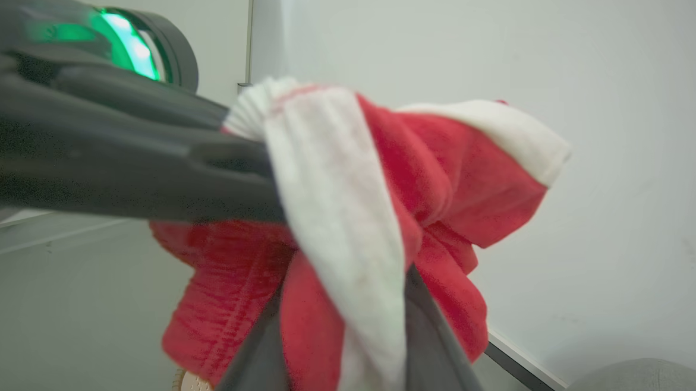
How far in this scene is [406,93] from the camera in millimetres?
696

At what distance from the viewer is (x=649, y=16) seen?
391mm

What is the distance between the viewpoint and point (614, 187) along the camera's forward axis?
0.451 m

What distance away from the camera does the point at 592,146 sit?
1.526 ft

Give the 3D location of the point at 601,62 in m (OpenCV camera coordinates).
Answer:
(0.393, -0.209, 0.441)

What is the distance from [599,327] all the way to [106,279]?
3.399ft

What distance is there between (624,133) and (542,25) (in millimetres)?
223

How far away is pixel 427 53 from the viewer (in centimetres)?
64.4

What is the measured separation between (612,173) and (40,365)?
3.187 ft

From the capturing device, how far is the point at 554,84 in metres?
0.491

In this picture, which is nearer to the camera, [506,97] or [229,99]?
[506,97]

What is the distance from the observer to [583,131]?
1.546 feet

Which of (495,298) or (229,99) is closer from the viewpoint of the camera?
(495,298)

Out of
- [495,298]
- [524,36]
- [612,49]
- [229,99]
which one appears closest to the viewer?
[612,49]

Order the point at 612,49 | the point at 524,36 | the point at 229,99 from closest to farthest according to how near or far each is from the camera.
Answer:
the point at 612,49 < the point at 524,36 < the point at 229,99

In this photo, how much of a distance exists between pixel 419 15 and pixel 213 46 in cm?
50.8

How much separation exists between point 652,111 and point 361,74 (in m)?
0.590

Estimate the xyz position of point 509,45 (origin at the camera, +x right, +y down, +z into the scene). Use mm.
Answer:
(289, -271, 531)

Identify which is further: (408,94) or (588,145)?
(408,94)

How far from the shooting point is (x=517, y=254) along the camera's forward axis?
0.581 metres

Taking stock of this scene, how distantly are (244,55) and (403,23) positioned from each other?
465mm

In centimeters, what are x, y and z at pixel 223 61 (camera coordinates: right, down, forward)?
(-34.0, -36.2, 82.3)

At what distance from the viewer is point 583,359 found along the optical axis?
518mm
